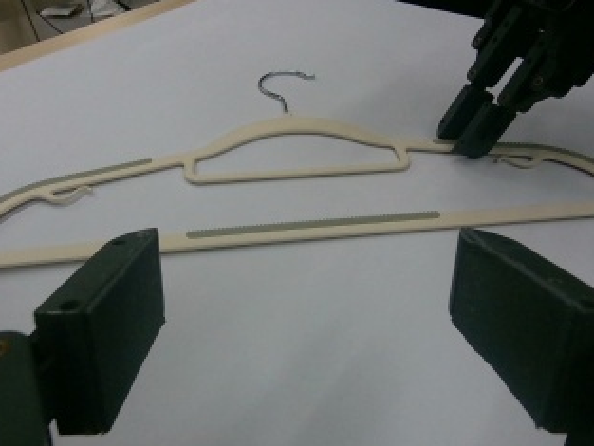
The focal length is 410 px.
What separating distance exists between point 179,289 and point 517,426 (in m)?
0.163

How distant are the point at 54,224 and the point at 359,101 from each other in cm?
25.2

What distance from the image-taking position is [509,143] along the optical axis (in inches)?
12.25

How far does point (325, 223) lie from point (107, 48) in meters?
0.330

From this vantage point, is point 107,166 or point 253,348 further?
point 107,166

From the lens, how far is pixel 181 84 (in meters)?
0.368

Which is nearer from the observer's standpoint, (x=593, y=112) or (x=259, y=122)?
(x=259, y=122)

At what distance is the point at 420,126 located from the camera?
1.079 ft

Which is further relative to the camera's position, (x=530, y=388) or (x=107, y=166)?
(x=107, y=166)

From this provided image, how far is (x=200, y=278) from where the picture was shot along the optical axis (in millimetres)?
216

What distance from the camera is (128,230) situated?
239mm

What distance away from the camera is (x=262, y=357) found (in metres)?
0.186

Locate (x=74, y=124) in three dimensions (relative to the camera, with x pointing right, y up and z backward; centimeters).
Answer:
(-17.7, 7.8, -31.7)

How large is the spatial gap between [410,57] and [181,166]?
26.5 centimetres

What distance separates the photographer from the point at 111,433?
0.160 meters

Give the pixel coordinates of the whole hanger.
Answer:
(310, 224)

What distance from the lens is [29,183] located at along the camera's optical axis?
266 mm

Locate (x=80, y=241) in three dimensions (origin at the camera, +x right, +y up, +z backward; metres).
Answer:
(-0.125, -0.011, -0.231)
